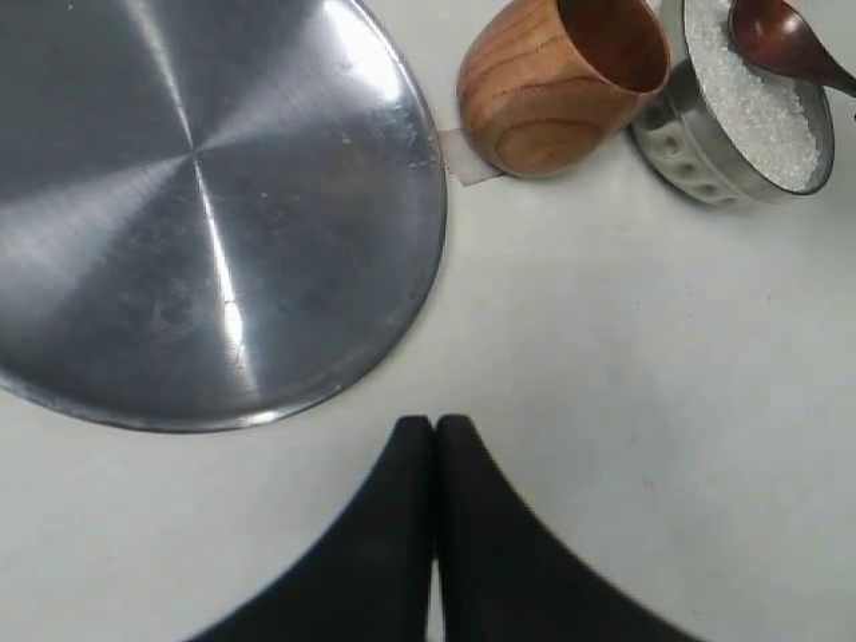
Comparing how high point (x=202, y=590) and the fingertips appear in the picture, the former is lower.
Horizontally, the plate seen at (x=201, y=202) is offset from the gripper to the left.
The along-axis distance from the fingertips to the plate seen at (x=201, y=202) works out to 12.8 centimeters.
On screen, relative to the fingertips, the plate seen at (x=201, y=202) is higher.
